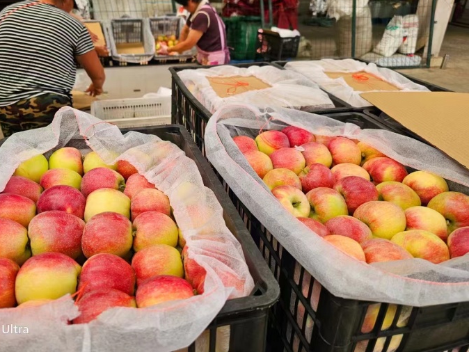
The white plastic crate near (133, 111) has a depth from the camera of 2.70m.
